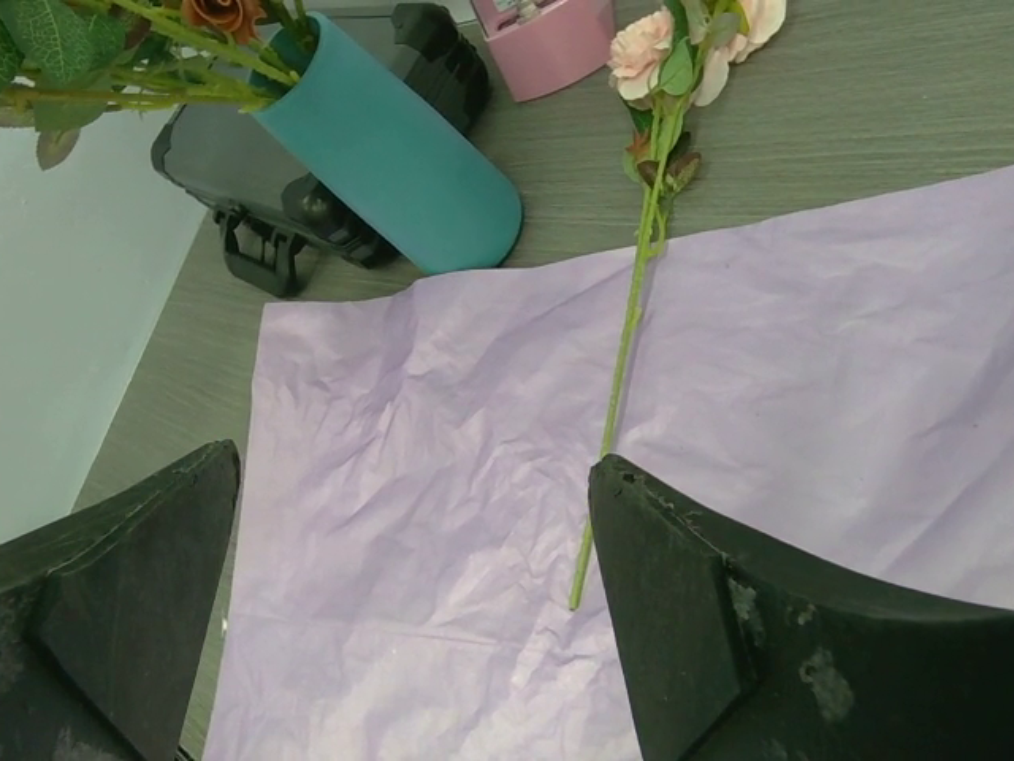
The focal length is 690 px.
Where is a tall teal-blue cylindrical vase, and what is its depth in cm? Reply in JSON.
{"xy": [376, 143], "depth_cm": 43.8}
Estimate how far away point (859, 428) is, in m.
0.350
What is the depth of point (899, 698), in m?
0.055
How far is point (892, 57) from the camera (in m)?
0.419
